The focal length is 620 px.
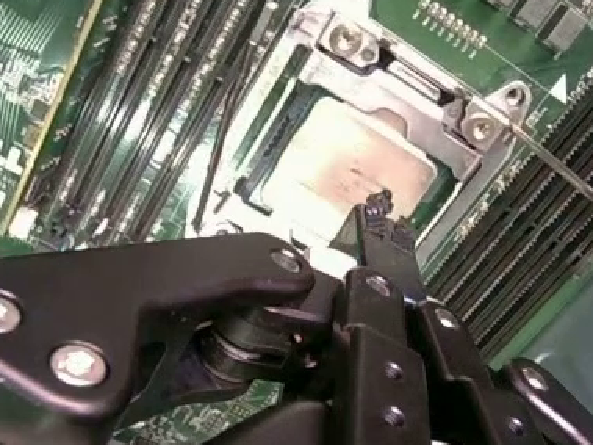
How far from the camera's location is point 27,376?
0.07 metres

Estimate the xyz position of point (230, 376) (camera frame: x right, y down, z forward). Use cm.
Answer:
(-1.2, 2.8, 11.1)

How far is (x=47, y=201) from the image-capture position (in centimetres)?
19.0

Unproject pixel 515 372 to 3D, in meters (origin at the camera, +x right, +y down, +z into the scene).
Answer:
(0.044, 0.030, 0.121)

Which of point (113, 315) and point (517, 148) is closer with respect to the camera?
point (113, 315)

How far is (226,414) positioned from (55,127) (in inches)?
4.99

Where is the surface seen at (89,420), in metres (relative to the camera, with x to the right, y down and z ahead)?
(-0.023, 0.022, 0.067)

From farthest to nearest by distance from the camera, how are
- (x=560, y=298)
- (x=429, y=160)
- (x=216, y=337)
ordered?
(x=560, y=298), (x=429, y=160), (x=216, y=337)

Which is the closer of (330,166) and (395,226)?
(395,226)

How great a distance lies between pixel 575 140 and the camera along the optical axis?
0.597 ft

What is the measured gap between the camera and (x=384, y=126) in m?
0.18

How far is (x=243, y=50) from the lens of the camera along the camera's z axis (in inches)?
6.98

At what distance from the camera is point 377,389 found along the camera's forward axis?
3.41 inches

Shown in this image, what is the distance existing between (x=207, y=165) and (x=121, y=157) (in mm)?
26

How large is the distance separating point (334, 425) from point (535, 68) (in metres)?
0.14

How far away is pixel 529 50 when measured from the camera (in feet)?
0.57

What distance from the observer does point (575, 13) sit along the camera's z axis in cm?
16.4

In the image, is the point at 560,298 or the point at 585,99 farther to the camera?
the point at 560,298

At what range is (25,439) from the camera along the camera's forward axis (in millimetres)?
67

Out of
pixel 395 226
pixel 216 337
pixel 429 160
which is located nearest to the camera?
pixel 216 337

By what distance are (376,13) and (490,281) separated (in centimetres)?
9.3

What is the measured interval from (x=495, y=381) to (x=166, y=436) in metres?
0.16

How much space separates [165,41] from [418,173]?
80 millimetres
